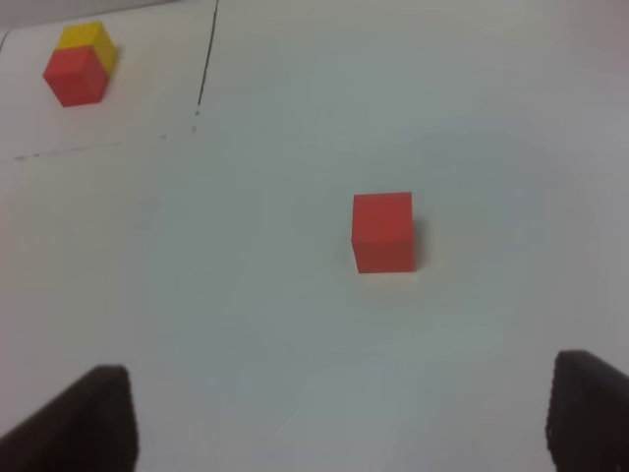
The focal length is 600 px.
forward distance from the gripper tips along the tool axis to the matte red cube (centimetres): 26.6
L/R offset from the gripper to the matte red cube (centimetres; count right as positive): 5.1
